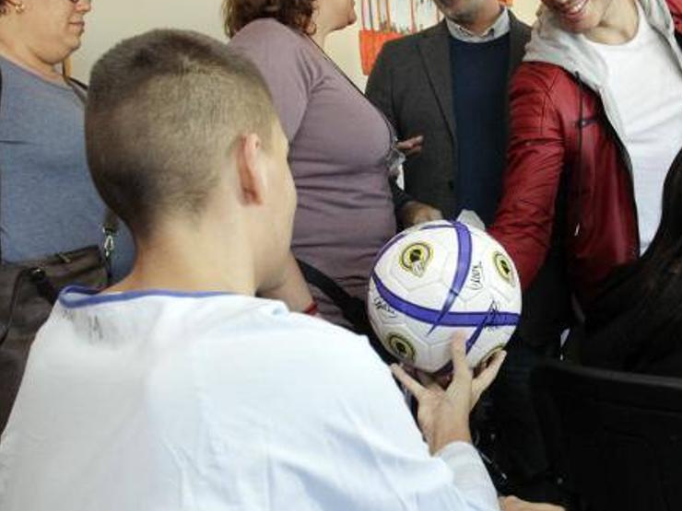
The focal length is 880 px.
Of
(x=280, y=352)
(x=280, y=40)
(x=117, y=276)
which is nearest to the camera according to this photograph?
(x=280, y=352)

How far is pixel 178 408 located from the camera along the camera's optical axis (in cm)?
71

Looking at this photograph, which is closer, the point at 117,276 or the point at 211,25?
the point at 117,276

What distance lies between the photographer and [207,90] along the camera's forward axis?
36.1 inches

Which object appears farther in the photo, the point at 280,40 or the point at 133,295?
the point at 280,40

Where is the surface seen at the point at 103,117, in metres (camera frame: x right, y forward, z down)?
(-0.24, 0.93, -0.14)

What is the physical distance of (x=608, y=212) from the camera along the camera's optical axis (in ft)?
6.59

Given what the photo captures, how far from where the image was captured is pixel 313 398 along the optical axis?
74 cm

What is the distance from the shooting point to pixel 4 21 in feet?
6.97

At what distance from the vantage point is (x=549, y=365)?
5.13ft

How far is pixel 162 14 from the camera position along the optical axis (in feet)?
11.4

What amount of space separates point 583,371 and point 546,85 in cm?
79

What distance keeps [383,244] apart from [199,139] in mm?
994

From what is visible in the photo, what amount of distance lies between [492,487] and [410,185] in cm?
147

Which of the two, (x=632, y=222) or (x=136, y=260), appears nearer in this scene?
(x=136, y=260)

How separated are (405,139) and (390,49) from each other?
28 cm

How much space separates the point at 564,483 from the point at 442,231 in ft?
1.91

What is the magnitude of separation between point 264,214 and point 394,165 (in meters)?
1.05

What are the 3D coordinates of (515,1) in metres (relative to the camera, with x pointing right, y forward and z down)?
(1.34, 6.61, -1.96)

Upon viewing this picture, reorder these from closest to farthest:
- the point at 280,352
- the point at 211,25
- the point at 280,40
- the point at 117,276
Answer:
the point at 280,352
the point at 280,40
the point at 117,276
the point at 211,25

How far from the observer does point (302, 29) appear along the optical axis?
182cm

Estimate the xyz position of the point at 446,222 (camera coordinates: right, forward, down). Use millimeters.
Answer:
(193, 1588, -61)

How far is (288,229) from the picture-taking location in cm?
99
